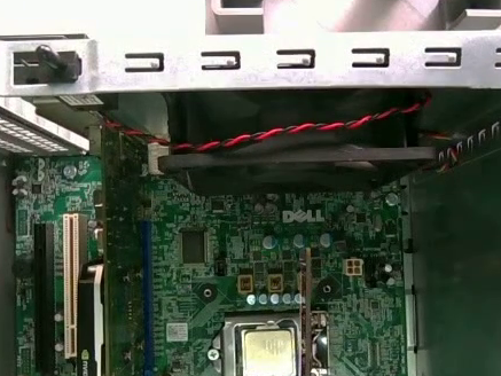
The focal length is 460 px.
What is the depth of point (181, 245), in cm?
28.5
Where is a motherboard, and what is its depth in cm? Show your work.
Position in the image: (209, 275)
Edges: (16, 313), (404, 313)
Size in pixels = 404 − 16 = 388 px
True size ≈ 24.4 cm
Distance from the camera = focal length × true size ÷ size in pixels = 460 × 24.4 ÷ 388 = 28.9 cm
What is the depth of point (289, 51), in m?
0.132
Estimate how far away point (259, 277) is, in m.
0.287
